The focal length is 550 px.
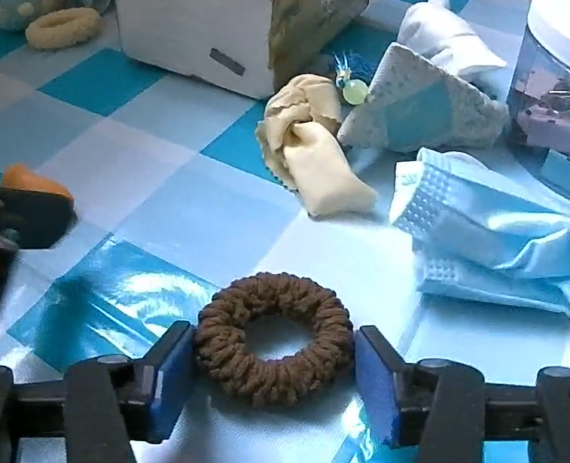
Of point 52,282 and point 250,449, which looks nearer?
point 250,449

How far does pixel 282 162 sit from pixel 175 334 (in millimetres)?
113

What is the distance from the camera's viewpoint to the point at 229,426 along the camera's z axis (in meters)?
0.155

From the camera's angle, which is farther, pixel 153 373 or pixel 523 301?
pixel 523 301

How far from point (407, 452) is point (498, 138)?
0.571ft

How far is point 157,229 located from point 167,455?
0.093 metres

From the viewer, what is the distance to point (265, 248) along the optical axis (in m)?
0.210

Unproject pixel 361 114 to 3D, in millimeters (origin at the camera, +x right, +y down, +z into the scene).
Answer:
(31, -47, 221)

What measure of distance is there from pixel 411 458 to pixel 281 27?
197 millimetres

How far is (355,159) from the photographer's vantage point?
25.0 cm

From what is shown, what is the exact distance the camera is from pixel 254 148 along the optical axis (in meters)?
0.254

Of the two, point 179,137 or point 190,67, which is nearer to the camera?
point 179,137

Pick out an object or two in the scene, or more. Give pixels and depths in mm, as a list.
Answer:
- checkered-cloth desk (176, 174): 238 mm

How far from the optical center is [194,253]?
0.679ft

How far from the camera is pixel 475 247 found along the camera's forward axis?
0.179 m

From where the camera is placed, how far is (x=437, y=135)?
23.9 centimetres

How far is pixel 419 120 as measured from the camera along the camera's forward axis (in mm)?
229

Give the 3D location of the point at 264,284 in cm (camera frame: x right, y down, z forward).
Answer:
(-0.6, 1.5, 15.9)
